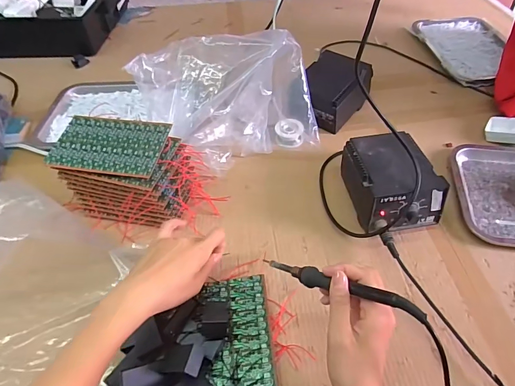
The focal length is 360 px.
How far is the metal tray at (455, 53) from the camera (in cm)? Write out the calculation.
Endpoints: (414, 21), (492, 85)
Actual span ≈ 25.8 cm
Apparent span = √((492 - 414)² + (85 - 21)²) = 101 px
Distance = focal length × actual span / apparent span = 360 × 25.8 / 101 = 92.0 cm
